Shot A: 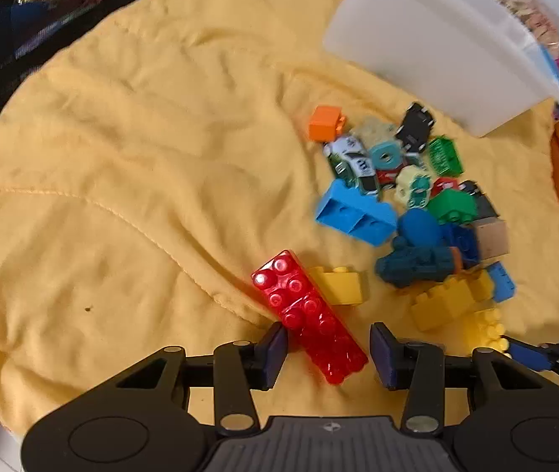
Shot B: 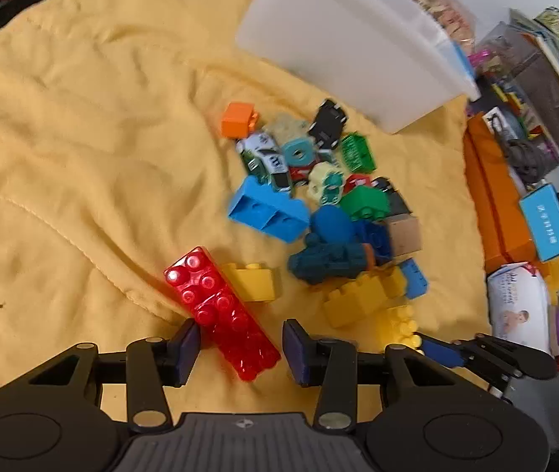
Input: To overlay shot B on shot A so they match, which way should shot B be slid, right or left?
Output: Right
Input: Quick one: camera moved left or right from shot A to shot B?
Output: Right
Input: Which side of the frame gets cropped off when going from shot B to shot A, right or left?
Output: Right
